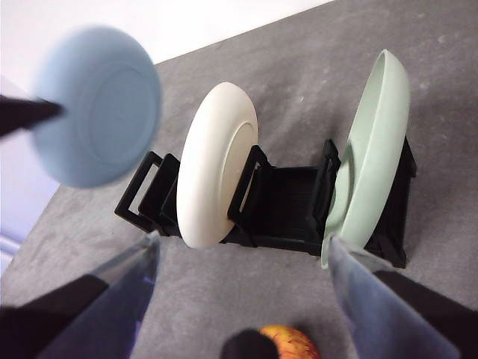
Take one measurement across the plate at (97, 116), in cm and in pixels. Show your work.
Real size ≈ 14.9 cm
Opposite edges: (90, 188), (102, 26)
Apparent size = √((102 − 90)² + (188 − 26)²) = 162 px
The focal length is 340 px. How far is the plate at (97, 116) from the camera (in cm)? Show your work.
Depth = focal length × real size / apparent size = 340 × 14.9 / 162 = 31.3 cm
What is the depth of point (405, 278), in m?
0.097
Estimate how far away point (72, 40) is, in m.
0.285
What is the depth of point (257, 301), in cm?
39.4
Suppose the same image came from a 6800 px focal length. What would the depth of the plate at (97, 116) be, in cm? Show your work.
Depth = focal length × real size / apparent size = 6800 × 14.9 / 162 = 625.4 cm
